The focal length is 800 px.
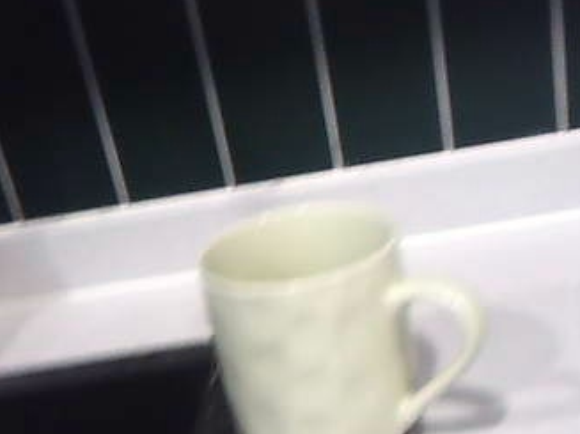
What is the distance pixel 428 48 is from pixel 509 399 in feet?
0.851

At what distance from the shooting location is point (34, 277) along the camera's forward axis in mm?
589

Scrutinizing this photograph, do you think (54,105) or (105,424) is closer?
(105,424)

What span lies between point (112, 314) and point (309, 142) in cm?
17.8

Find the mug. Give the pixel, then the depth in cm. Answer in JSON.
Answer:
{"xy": [313, 335], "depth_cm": 31.4}

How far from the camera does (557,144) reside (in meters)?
0.538

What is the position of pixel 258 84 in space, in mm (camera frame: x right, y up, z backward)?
(-21, 90, -548)

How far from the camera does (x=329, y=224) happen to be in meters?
0.386

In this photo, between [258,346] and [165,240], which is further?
[165,240]

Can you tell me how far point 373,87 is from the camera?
0.546 meters

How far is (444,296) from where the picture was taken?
313mm

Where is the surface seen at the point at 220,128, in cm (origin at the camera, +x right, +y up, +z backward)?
(-4.8, 6.1, -56.0)

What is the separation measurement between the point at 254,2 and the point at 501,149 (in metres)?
0.191

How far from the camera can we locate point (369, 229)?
36.8 centimetres

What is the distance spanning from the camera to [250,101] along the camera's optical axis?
553mm

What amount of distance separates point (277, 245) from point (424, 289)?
9.3cm

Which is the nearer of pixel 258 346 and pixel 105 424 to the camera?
pixel 258 346

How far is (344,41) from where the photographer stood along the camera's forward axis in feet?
1.760
